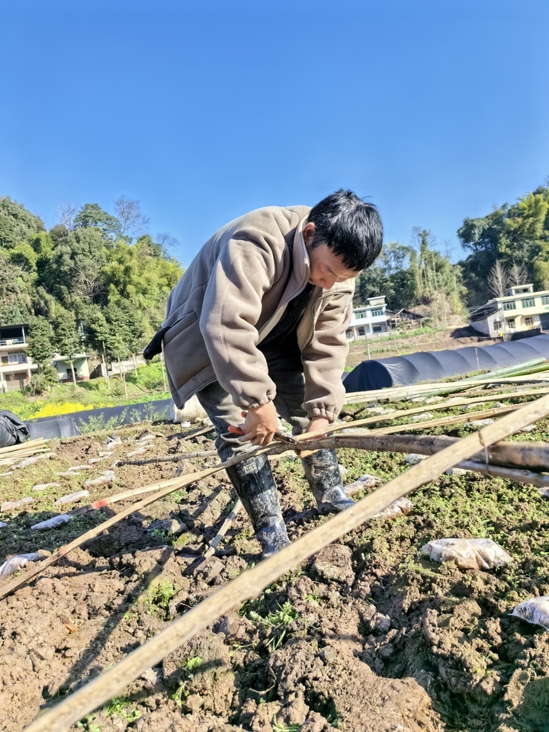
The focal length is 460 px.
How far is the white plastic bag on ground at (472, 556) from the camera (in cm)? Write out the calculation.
Edge pixels: (423, 554), (508, 554)
Real size ≈ 31.1 cm
Size in pixels = 508 − 423 = 85 px
Depth = focal length × real size ÷ size in pixels = 460 × 31.1 ÷ 85 = 168.3 cm
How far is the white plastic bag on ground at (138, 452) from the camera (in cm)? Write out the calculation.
Edge pixels: (126, 454), (149, 447)
Real size ≈ 26.9 cm
Size in pixels = √((149 − 126)² + (454 − 447)²) = 24 px
Depth = focal length × real size ÷ size in pixels = 460 × 26.9 ÷ 24 = 515.6 cm
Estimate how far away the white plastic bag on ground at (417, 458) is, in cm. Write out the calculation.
Edge pixels: (406, 456), (427, 456)
Real size ≈ 14.8 cm
Size in pixels = 427 − 406 = 21 px
Depth = focal length × real size ÷ size in pixels = 460 × 14.8 ÷ 21 = 324.2 cm
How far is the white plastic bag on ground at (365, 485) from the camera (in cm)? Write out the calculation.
Edge pixels: (345, 492), (379, 478)
Real size ≈ 21.6 cm
Size in pixels = √((379 − 345)² + (492 − 478)²) = 37 px
Depth = focal length × real size ÷ size in pixels = 460 × 21.6 ÷ 37 = 268.5 cm
